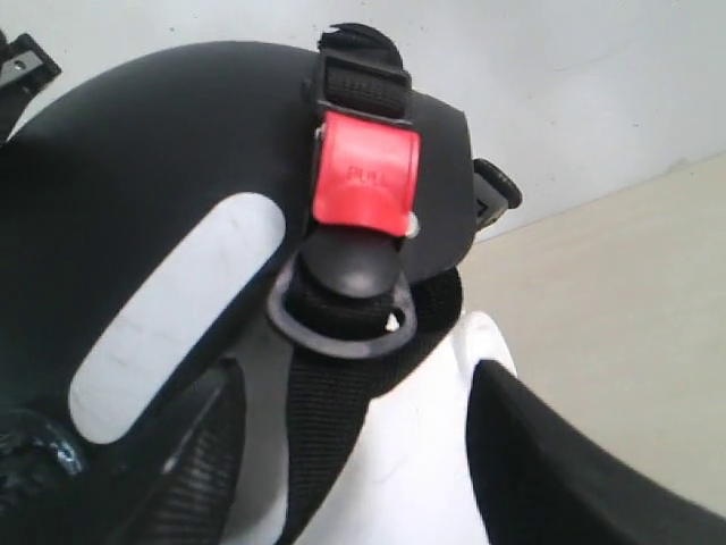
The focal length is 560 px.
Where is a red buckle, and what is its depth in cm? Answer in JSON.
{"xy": [369, 159], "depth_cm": 12.0}
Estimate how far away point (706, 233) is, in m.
0.507
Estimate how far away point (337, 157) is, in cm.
11.9
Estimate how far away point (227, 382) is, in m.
0.103
